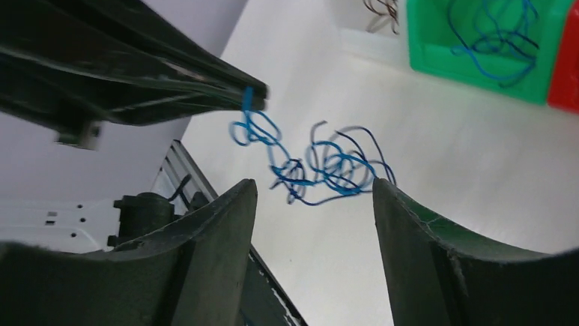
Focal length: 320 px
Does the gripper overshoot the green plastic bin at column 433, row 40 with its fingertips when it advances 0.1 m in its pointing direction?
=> No
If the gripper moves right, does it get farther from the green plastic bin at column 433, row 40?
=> No
